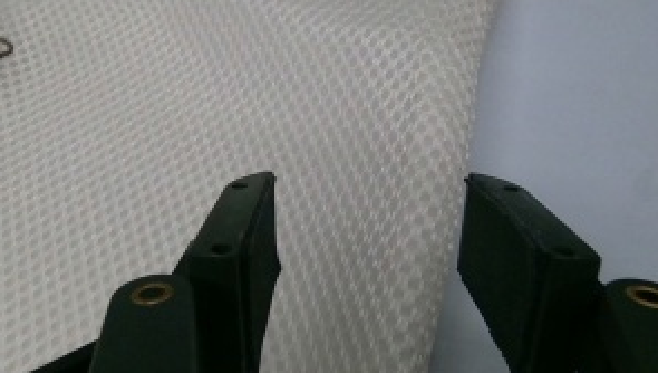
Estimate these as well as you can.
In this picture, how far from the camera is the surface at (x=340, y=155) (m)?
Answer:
0.157m or so.
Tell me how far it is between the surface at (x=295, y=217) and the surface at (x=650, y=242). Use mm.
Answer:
The distance is about 103mm.
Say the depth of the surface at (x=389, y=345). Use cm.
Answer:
It's roughly 12.8cm from the lens.
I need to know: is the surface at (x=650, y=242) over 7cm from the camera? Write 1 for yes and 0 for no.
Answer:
1
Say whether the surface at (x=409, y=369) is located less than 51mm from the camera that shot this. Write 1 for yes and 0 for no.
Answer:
0
